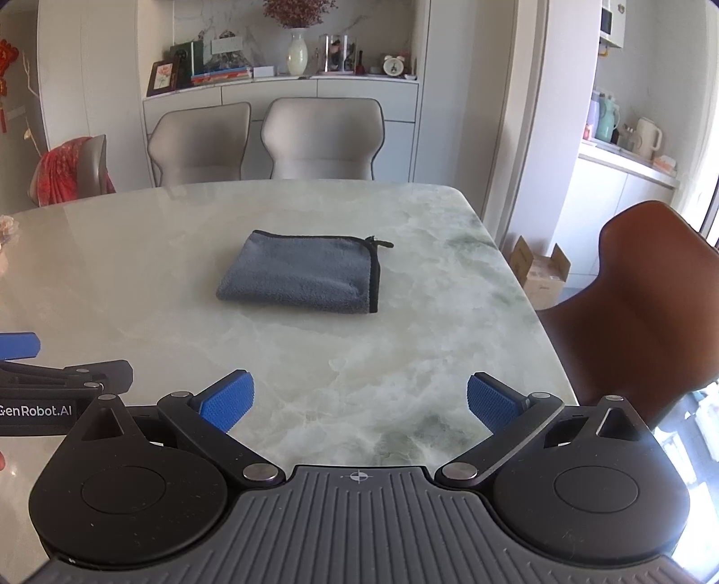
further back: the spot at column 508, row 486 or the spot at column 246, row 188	spot at column 246, row 188
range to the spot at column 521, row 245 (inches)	51.9
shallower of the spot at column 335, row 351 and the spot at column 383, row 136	spot at column 335, row 351
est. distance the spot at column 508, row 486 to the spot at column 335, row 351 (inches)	11.6
